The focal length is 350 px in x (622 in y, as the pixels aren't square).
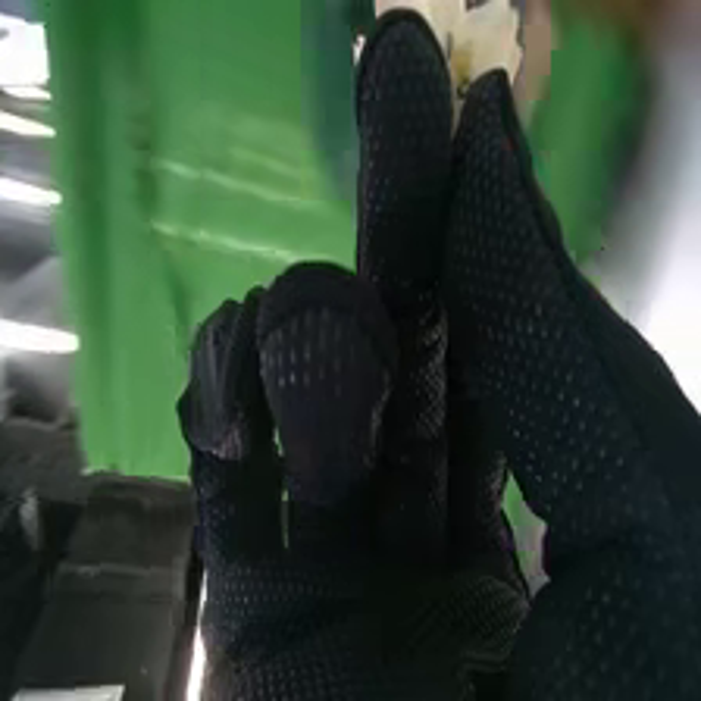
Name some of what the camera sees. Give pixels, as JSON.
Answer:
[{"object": "pale flower", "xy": [483, 39]}]

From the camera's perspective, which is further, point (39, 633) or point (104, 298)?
point (39, 633)

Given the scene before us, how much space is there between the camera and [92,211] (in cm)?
105.5

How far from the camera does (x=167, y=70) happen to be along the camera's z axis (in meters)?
1.03

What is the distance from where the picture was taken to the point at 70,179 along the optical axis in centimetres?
101.6

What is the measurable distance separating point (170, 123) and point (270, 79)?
0.31m

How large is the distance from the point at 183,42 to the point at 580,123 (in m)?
1.30

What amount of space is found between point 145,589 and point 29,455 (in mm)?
1095

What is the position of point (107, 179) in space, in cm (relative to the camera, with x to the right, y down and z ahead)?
(-73.7, -28.4, 105.0)

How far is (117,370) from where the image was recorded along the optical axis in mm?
1204

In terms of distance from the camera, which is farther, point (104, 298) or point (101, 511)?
point (101, 511)

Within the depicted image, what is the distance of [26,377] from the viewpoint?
268.7 centimetres

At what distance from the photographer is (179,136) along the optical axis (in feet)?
3.54

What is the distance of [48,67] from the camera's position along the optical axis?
93.4cm

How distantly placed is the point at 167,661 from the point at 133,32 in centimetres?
175.9

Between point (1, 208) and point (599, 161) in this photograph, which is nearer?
point (599, 161)

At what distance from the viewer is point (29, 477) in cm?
228.8

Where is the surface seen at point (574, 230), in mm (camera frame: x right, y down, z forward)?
(823, -249, 1311)
